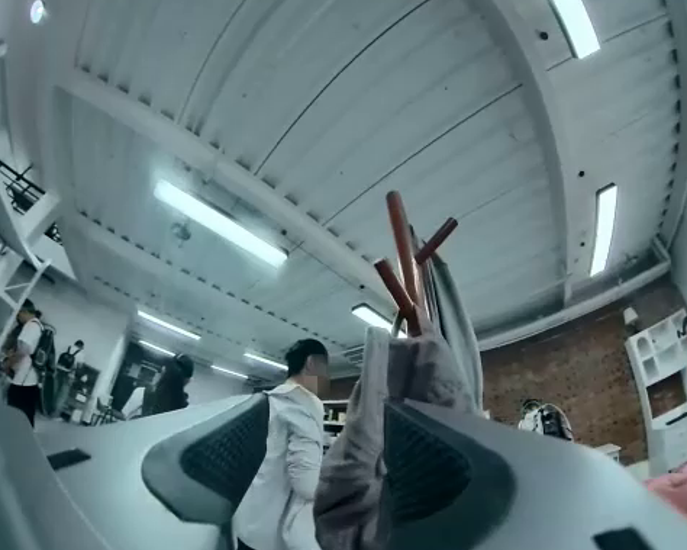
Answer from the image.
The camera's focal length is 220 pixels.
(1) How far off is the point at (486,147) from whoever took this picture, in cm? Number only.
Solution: 129.2
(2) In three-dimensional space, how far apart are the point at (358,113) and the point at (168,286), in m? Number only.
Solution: 3.392
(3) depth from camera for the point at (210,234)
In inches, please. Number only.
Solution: 79.7
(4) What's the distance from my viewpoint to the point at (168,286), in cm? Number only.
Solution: 276.3
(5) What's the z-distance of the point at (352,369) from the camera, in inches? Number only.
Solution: 167.8
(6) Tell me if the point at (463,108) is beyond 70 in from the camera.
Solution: No.
